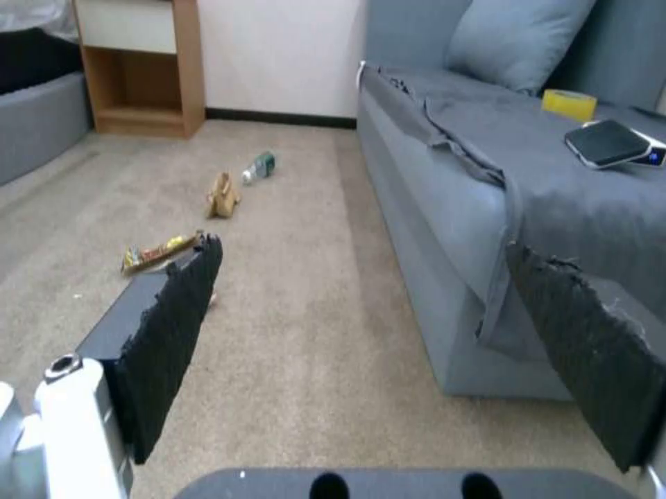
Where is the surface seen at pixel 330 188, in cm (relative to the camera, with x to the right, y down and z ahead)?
(-1.5, -17.2, 126.2)

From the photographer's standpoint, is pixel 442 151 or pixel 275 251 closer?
pixel 442 151

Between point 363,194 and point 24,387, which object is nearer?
point 24,387

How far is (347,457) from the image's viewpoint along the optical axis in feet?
1.69

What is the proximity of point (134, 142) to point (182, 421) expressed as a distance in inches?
48.65

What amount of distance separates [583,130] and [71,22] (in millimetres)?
1795

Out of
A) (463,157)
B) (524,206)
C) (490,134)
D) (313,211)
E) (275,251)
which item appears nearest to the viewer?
(524,206)

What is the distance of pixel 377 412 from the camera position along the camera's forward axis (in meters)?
0.58

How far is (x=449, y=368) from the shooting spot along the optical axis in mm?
591

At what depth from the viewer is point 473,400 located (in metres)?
0.62

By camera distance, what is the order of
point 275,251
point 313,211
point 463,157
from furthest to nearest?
point 313,211 > point 275,251 > point 463,157

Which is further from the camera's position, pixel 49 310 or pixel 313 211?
pixel 313 211

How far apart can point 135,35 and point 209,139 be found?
1.345ft

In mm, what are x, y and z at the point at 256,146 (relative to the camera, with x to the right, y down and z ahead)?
(-357, -357, 1546)

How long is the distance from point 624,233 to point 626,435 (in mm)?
479

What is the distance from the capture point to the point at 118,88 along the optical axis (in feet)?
5.28

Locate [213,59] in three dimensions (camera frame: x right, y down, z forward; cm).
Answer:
(-62.4, -74.0, 173.3)

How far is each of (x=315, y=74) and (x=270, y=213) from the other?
0.95m

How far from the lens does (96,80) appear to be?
1.46 meters

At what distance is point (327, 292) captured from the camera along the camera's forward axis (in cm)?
81.0

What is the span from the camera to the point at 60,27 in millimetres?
1321

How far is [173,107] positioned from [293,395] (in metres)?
1.45

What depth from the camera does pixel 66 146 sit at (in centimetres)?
129.4
